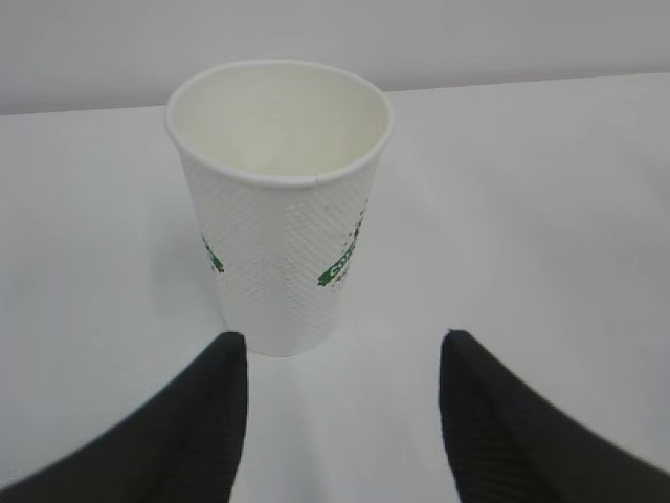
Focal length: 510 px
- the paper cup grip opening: 72 millimetres
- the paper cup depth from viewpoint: 177 millimetres
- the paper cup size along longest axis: 117 millimetres
